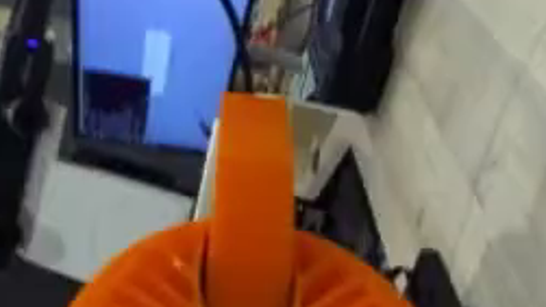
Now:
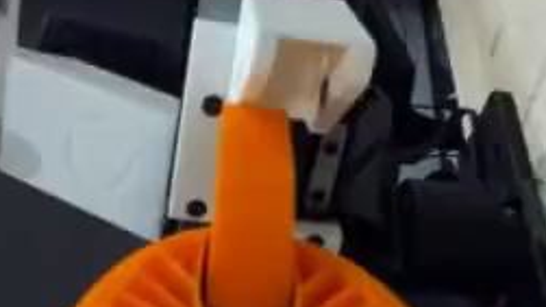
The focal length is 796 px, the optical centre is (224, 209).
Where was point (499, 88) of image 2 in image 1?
[426, 247]
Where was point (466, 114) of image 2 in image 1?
[400, 272]
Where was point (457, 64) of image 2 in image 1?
[389, 242]
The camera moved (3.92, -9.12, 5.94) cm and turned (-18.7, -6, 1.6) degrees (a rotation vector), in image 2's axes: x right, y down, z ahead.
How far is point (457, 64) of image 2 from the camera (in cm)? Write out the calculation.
In image 1: (389, 242)
Lens distortion: small
Corrected for the turn = (389, 242) rotated by (18.7, 6, -1.6) degrees = (485, -34)
Disparity in y = -34 - 64 = -98 px
Pixels from centre = -34 - 209 = -243 px
Depth = (focal length · move down - pixels from centre · move ahead) / disparity = (796 · (-9.12) - (-243) · 5.94) / (-98) = (-7259.52 - (-1443.42)) / (-98) = -5816.1 / (-98) = 59.3 cm
